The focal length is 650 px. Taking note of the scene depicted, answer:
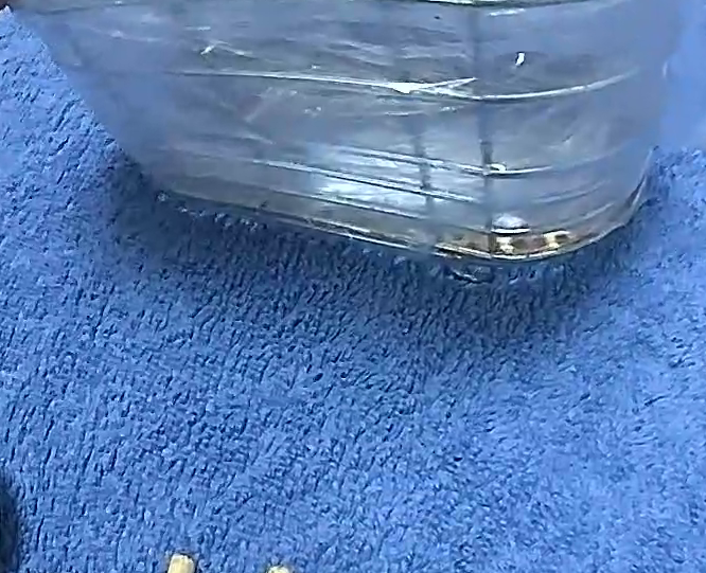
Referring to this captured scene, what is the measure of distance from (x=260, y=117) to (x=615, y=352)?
0.296 ft

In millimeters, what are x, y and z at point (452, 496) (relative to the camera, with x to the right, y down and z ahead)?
(20, 42, 126)

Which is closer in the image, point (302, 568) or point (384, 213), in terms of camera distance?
point (302, 568)

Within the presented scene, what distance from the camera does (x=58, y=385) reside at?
160 mm

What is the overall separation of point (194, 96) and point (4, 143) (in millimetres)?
140

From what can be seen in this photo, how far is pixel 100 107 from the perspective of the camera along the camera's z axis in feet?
0.52

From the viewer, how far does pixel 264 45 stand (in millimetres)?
110

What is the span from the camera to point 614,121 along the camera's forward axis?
11.1 cm

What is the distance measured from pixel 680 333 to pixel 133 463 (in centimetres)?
13.0

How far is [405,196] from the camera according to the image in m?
0.14

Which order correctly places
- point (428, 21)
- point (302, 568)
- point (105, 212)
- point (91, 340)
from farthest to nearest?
point (105, 212), point (91, 340), point (302, 568), point (428, 21)

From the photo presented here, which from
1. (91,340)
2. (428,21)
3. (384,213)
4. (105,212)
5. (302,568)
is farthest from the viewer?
(105,212)

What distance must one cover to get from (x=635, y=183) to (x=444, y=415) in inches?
2.63

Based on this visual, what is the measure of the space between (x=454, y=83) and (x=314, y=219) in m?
0.06

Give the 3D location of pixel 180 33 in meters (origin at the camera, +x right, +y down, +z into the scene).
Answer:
(-0.031, -0.050, 0.114)

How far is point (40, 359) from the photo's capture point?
166 mm

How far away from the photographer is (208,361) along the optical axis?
15.4 cm

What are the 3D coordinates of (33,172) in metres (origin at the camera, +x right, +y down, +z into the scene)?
(-0.111, -0.047, 0.211)

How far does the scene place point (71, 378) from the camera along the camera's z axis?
16.0 cm

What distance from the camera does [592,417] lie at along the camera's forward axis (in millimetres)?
129

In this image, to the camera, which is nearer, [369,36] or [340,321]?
[369,36]

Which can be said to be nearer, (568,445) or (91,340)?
(568,445)

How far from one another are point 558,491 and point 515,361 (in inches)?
1.20
